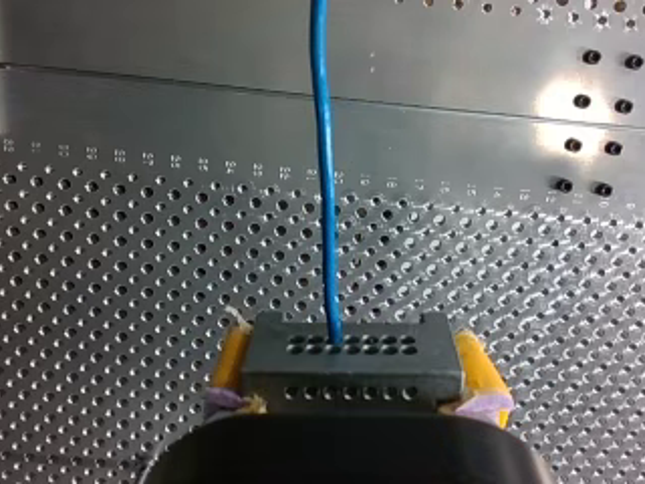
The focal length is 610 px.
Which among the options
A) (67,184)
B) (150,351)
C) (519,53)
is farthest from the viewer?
(150,351)

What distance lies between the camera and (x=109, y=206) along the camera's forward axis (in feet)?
1.520

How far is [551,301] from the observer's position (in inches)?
18.76

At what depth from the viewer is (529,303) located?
0.480 m

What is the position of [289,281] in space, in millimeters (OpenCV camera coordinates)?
(-26, 31, 477)

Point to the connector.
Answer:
(349, 361)

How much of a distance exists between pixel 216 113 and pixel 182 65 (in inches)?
1.54

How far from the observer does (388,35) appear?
0.422 metres

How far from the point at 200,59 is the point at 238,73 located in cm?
2.8

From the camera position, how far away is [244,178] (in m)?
0.455

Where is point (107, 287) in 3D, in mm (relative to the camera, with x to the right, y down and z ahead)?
(-168, 36, 482)

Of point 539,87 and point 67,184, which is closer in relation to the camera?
point 539,87

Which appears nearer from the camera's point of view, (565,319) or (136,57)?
(136,57)

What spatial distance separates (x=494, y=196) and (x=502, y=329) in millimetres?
111

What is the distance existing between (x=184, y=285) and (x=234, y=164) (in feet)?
0.347

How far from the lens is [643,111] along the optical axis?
43.2cm

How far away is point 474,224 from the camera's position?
18.10 inches

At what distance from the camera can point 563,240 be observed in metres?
0.462
